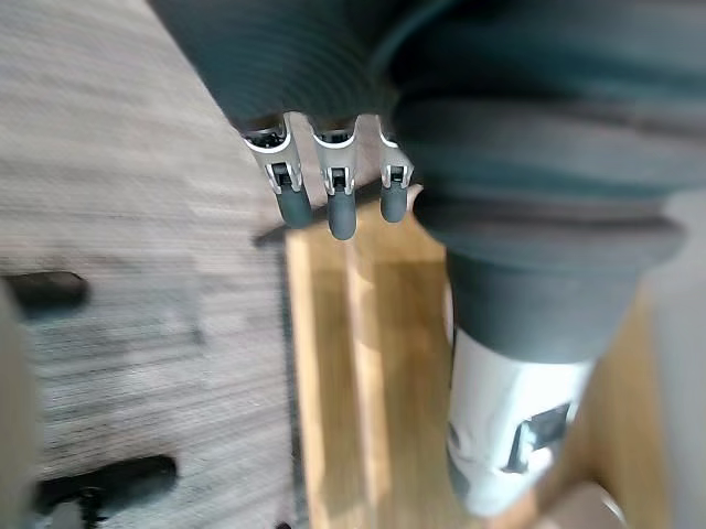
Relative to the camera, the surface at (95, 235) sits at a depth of 48.4 centimeters.
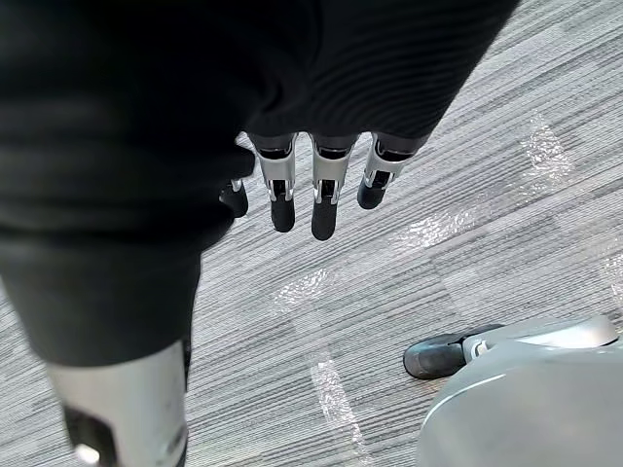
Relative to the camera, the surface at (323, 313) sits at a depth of 58.8 centimeters.
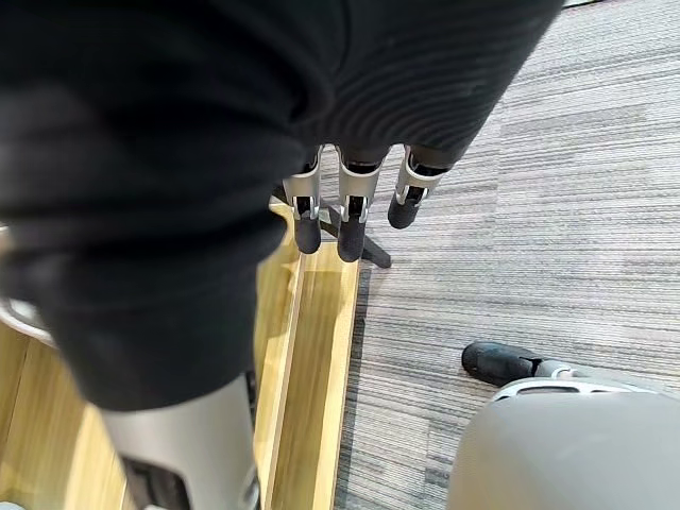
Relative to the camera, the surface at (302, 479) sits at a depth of 50.7 centimeters.
